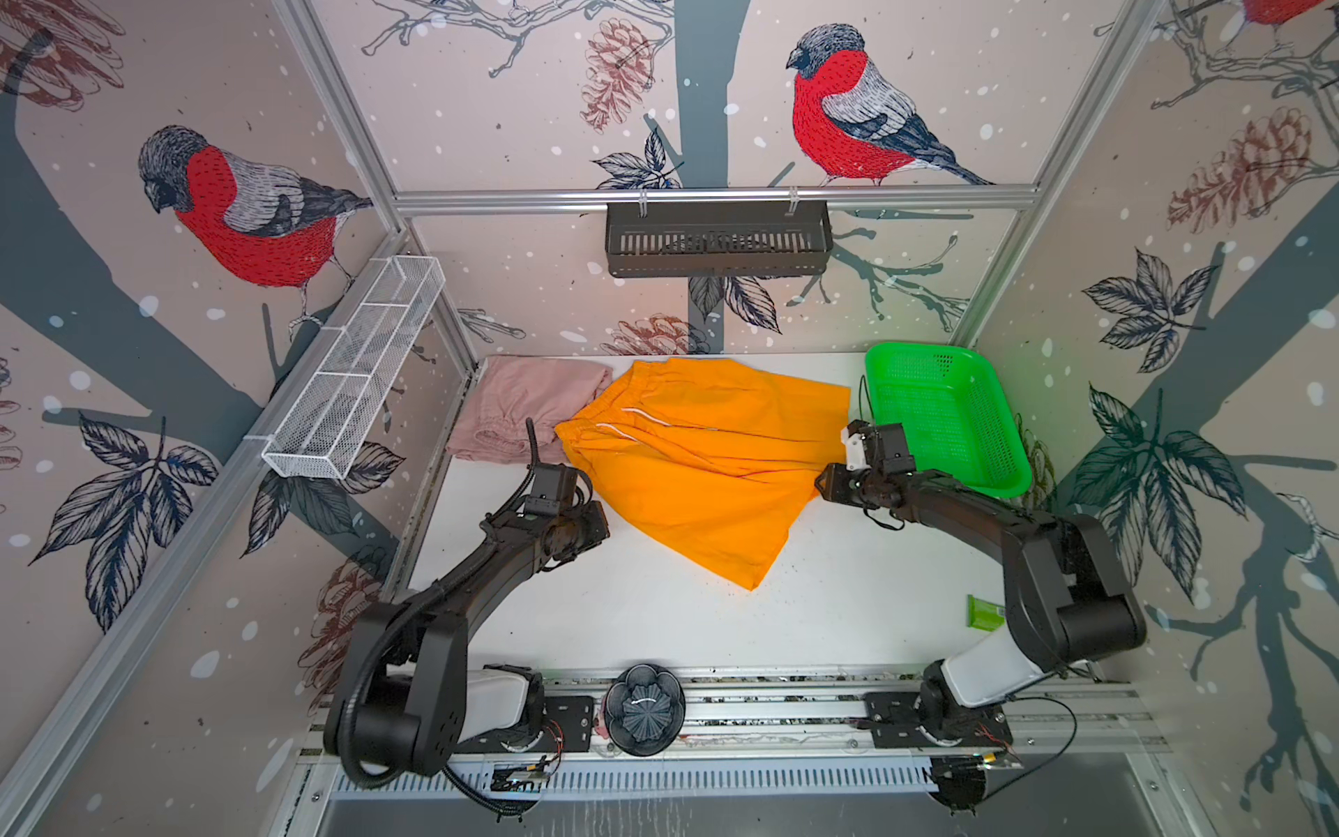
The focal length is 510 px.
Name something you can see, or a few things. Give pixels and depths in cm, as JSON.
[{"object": "black hanging wire basket", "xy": [669, 239], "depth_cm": 107.6}, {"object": "horizontal aluminium frame bar", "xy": [621, 201], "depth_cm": 91.6}, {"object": "black round fan", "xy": [644, 704], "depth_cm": 75.3}]
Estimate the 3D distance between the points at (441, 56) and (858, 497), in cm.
95.5
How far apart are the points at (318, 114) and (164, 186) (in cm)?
31.0
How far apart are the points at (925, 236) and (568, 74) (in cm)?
73.7
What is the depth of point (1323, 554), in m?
0.526
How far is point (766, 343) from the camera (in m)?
1.248
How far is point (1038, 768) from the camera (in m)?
0.699
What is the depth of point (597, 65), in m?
0.808
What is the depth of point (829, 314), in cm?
119.4
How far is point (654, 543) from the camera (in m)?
0.930
